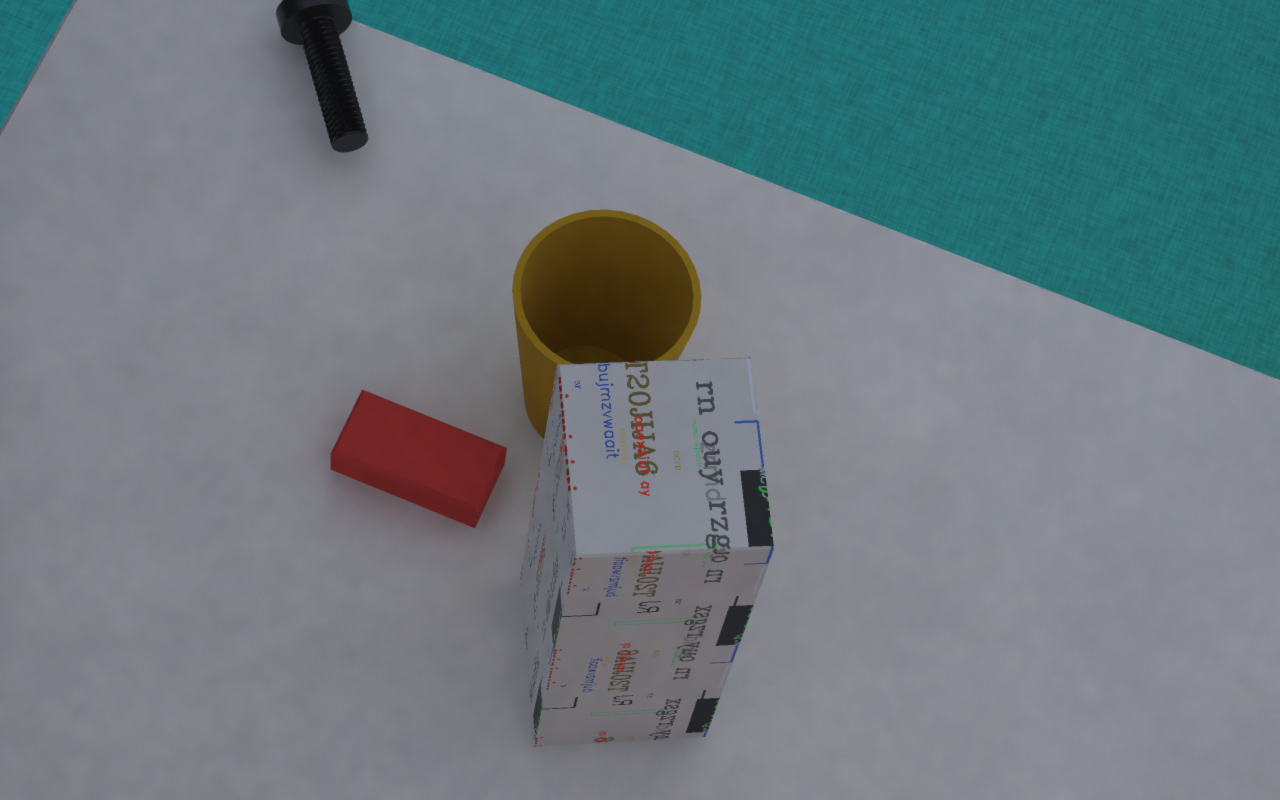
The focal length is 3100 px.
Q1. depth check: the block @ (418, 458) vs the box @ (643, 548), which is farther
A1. The block

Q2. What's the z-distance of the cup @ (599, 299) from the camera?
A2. 1.215 metres

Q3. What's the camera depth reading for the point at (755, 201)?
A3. 1.284 metres

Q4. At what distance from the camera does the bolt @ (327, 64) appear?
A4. 1.266 metres

